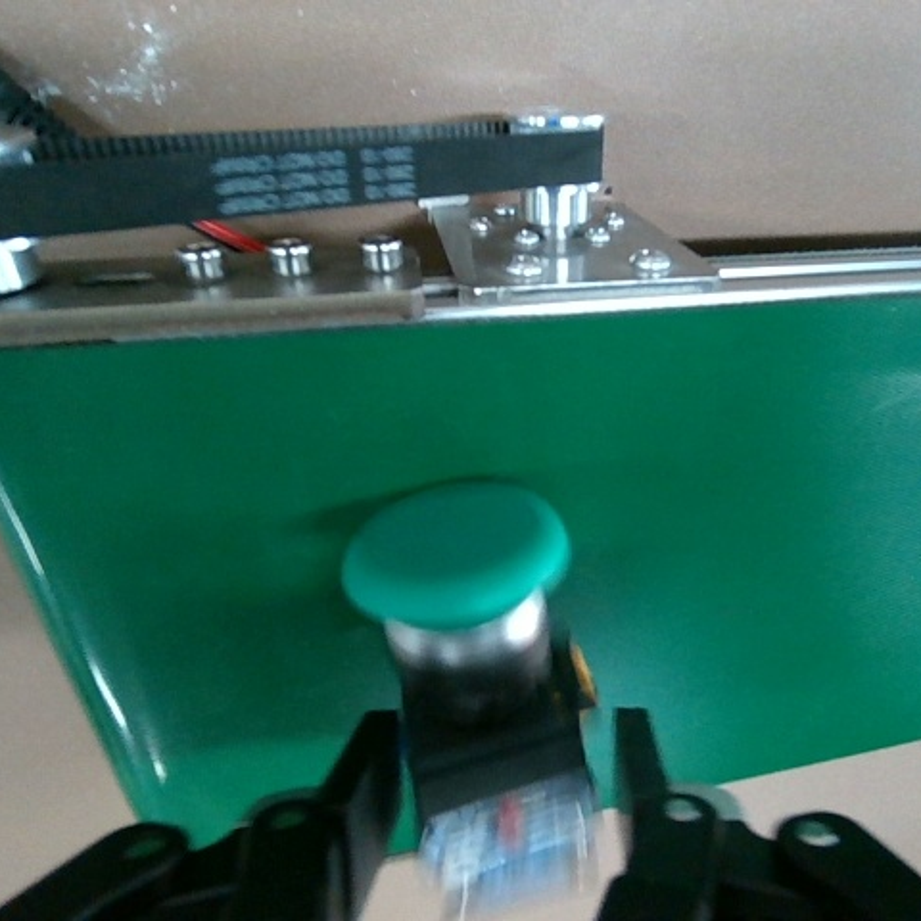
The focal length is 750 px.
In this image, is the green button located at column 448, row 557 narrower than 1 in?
No.
